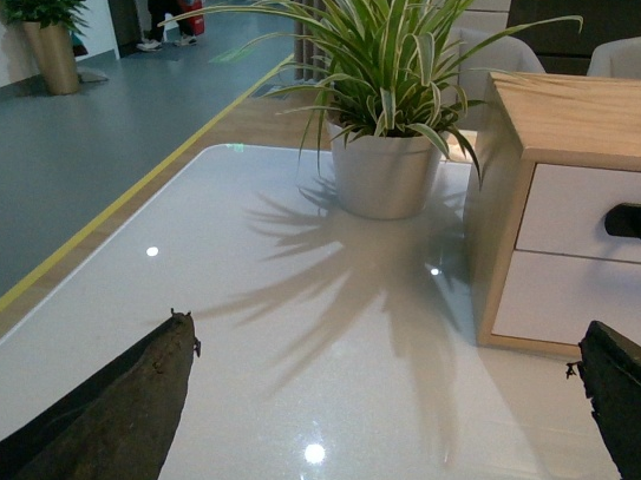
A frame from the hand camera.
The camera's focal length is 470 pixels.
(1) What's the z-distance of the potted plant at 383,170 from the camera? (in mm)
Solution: It's 612 mm away.
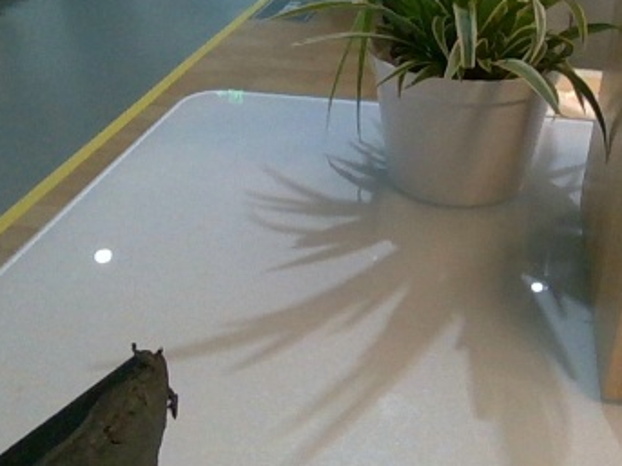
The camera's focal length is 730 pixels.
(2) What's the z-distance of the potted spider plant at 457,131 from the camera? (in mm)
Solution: It's 605 mm away.
